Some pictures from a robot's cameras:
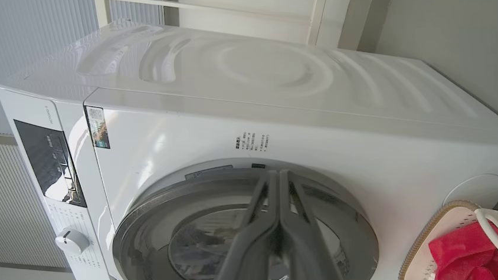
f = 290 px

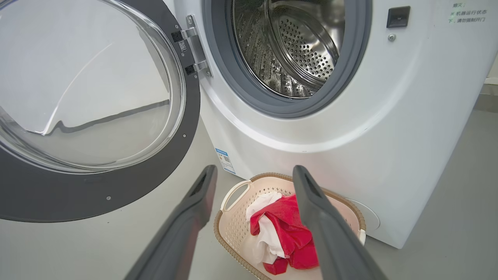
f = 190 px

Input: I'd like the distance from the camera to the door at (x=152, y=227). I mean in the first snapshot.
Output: Around 48.7 cm.
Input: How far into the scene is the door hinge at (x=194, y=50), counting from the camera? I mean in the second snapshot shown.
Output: Around 47.1 cm.
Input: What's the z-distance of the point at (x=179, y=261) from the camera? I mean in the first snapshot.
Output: Around 58.2 cm.
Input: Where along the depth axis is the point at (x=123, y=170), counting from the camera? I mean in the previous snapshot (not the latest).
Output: Around 46.2 cm.
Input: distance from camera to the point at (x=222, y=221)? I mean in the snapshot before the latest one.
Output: Around 53.1 cm.
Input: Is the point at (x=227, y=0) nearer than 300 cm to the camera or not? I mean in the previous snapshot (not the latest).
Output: Yep.
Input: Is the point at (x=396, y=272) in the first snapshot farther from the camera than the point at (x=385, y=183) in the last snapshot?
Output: Yep.
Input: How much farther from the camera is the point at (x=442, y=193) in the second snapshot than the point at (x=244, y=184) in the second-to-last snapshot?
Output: 11.0 cm.
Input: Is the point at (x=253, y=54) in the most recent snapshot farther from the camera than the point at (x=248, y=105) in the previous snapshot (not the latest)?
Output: Yep.
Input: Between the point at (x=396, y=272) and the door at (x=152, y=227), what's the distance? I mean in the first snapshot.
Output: Around 51.9 cm.
